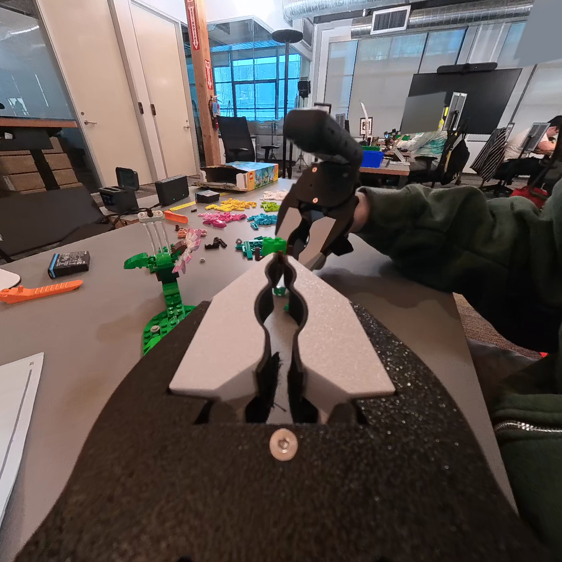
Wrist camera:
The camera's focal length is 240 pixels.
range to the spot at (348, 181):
26.2cm
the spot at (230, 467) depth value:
4.6cm
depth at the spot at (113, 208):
55.2cm
